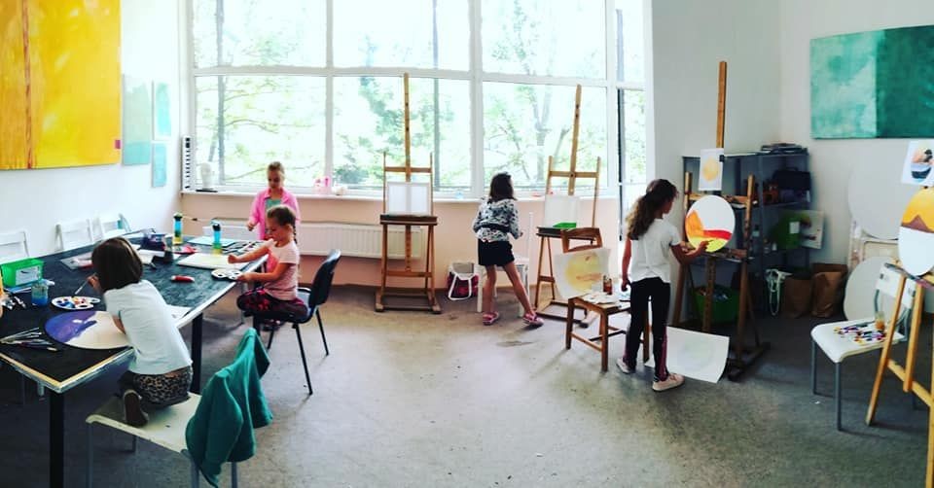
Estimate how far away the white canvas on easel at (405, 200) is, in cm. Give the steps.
Endpoints: (384, 198), (431, 198)
True span ≈ 40.7 cm
Span in pixels = 431 - 384 = 47 px
Focal length ≈ 700 px
Distance from the camera = focal length * true span / span in pixels = 700 * 40.7 / 47 = 606.2 cm
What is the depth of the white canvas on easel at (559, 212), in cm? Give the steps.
Endpoints: (543, 211), (579, 211)
True span ≈ 29.1 cm
Span in pixels = 579 - 543 = 36 px
Distance from the camera = focal length * true span / span in pixels = 700 * 29.1 / 36 = 565.8 cm
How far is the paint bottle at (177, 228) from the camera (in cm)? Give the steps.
Endpoints: (178, 212), (177, 245)
True span ≈ 21.5 cm
Span in pixels = sqrt((178 - 177)^2 + (245 - 212)^2) = 33 px
Distance from the camera = focal length * true span / span in pixels = 700 * 21.5 / 33 = 456.1 cm
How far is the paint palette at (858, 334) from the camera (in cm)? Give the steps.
Endpoints: (836, 334), (883, 329)
True span ≈ 24.9 cm
Span in pixels = sqrt((883 - 836)^2 + (334 - 329)^2) = 47 px
Distance from the camera = focal length * true span / span in pixels = 700 * 24.9 / 47 = 370.9 cm
